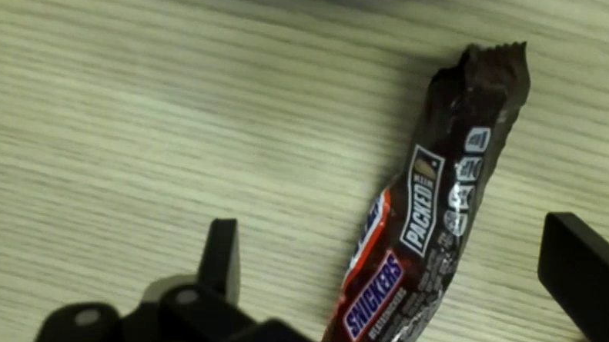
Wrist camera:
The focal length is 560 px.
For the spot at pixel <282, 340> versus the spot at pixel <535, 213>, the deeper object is the spot at pixel <535, 213>.
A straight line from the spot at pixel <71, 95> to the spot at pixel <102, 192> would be 36 millimetres long.
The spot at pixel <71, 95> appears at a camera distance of 188 millimetres.
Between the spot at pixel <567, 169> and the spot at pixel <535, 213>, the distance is 18 millimetres.
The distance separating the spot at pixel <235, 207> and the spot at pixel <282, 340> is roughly 113 millimetres.
